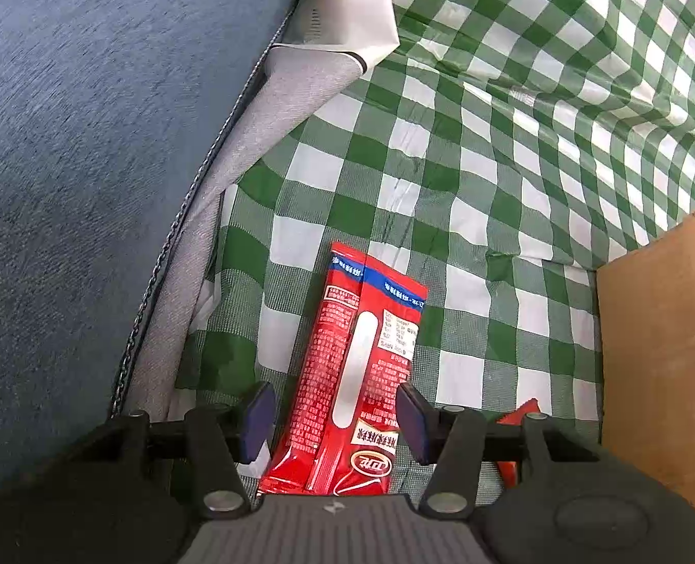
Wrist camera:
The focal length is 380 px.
[INFO] the spot at pixel (477, 270) z-depth: 248 mm
[INFO] the spot at pixel (375, 387) z-depth: 181 mm
[INFO] the spot at pixel (477, 196) z-depth: 272 mm
[INFO] the spot at pixel (64, 227) z-depth: 73 mm
[INFO] the spot at pixel (532, 441) z-depth: 76 mm
[INFO] the spot at pixel (343, 394) z-depth: 173 mm
[INFO] the spot at pixel (591, 406) z distance from camera: 240 mm
[INFO] the spot at pixel (375, 387) → the spot at pixel (532, 441) length: 111 mm
